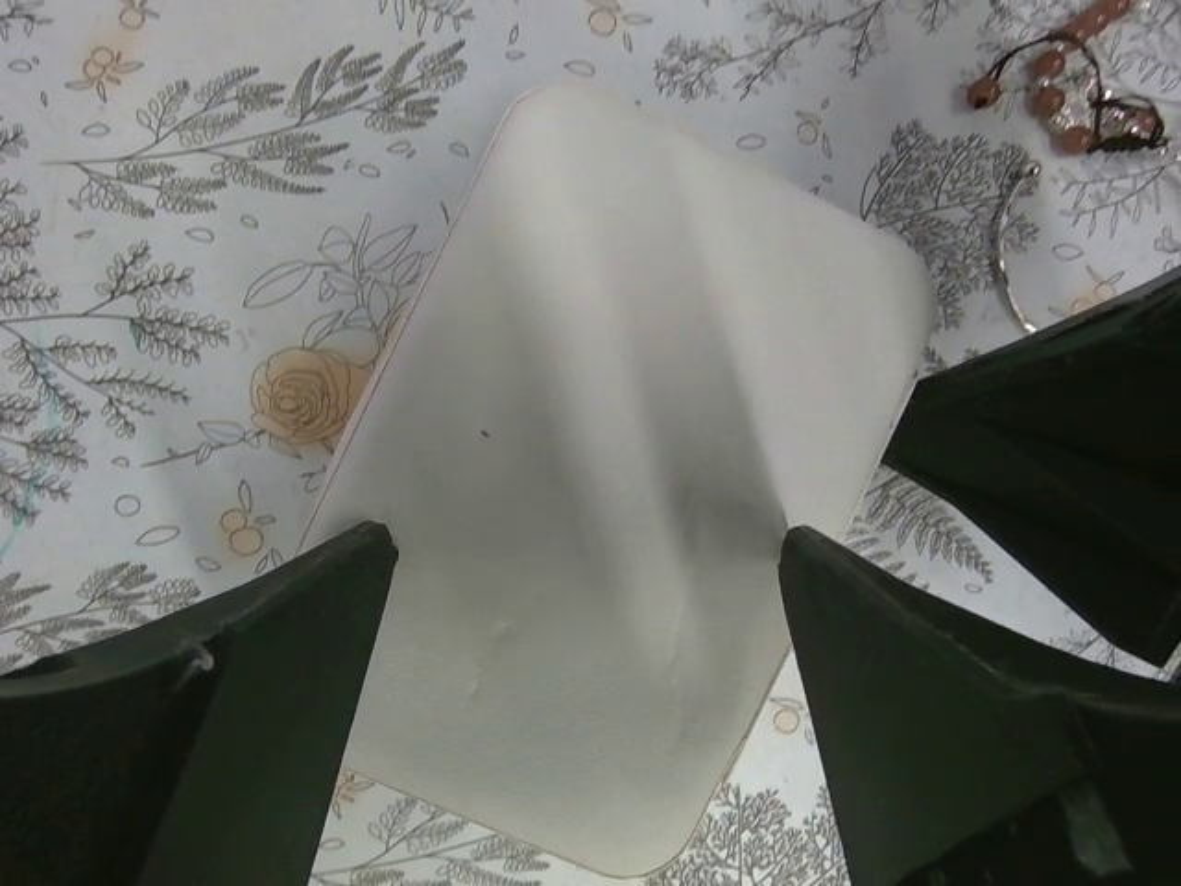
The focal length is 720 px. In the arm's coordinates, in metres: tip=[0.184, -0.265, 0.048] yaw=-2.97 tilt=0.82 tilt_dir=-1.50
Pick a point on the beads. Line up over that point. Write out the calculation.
Beads: pixel (1052, 98)
Going straight down, the gripper lands at: (576, 541)
Offset right in the picture ≈ 0.139 m
Offset up in the picture ≈ 0.115 m
Picture right, in the arm's axes = (cos(yaw), sin(yaw)) = (cos(-2.97), sin(-2.97)) = (-0.985, -0.171)
Picture up, in the arm's axes = (-sin(yaw), cos(yaw)) = (0.171, -0.985)
Move = offset right * picture right + offset up * picture up = 0.139 * (-0.985, -0.171) + 0.115 * (0.171, -0.985) = (-0.117, -0.137) m
Target = tip + move = (0.184, -0.265) + (-0.117, -0.137) = (0.067, -0.402) m
Length of the move = sqrt((-0.117)^2 + (-0.137)^2) = 0.180 m
Already lined up (within 0.02 m)? 0.180 >= 0.02, so no
